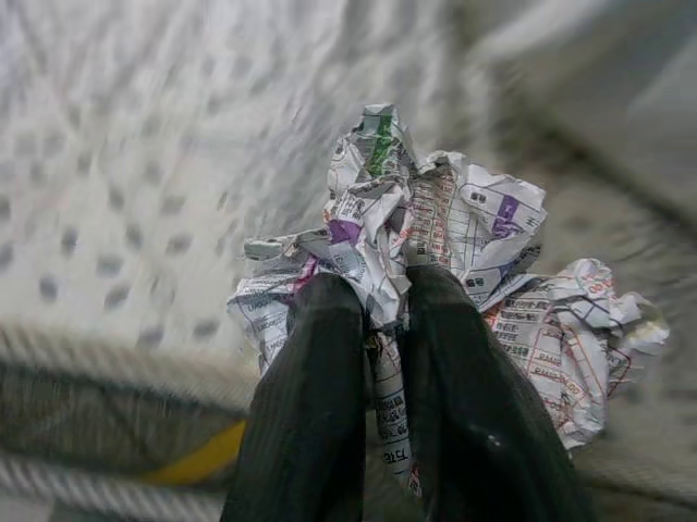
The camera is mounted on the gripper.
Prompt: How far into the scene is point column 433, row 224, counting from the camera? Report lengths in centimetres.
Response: Roughly 10.7 centimetres.

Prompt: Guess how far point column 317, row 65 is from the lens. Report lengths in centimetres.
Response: Roughly 20.6 centimetres.

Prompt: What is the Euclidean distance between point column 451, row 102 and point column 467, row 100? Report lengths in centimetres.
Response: Roughly 0.8 centimetres.

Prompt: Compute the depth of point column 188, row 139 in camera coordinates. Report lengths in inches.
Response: Roughly 7.1 inches.

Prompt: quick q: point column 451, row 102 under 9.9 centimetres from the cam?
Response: No.

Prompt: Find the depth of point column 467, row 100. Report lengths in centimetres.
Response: Roughly 20.1 centimetres.

